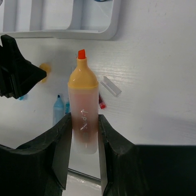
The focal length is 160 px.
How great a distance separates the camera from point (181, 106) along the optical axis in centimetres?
26.6

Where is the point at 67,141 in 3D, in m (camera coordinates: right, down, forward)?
(-0.021, 0.031, 0.111)

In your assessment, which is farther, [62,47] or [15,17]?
[15,17]

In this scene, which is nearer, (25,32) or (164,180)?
(164,180)

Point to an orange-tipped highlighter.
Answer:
(83, 102)

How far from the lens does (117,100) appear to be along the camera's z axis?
0.30 m

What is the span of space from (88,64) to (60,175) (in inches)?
10.01

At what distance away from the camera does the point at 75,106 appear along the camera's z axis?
128mm

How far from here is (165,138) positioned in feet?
0.91

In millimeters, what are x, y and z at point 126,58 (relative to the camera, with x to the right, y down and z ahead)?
(52, -71, 292)

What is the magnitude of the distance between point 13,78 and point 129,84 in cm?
19.5

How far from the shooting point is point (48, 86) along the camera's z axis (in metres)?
0.35

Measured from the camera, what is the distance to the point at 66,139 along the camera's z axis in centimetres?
10.5

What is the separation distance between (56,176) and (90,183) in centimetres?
28.4

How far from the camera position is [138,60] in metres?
0.28

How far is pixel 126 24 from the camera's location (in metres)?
0.29

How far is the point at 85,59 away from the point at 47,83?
0.26 m

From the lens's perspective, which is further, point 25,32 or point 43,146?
point 25,32
